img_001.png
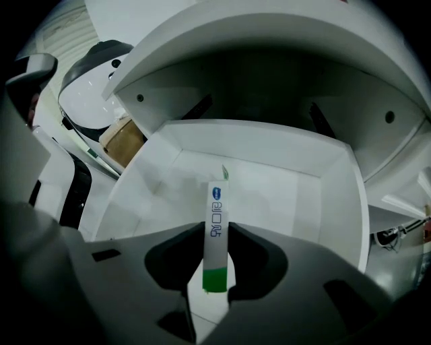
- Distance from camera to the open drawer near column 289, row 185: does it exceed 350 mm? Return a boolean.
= false
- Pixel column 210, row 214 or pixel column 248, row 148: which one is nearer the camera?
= pixel column 210, row 214
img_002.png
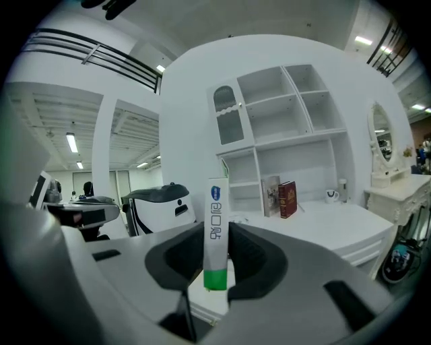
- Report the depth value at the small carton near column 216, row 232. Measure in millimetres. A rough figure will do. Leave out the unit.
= 93
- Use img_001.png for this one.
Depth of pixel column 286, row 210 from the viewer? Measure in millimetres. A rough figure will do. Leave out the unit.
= 129
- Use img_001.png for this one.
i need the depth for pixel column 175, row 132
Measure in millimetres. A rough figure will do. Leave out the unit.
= 192
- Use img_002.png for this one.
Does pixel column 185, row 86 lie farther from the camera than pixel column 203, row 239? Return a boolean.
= true
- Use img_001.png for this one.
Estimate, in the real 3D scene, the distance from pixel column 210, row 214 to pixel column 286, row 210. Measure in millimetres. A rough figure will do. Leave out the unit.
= 115
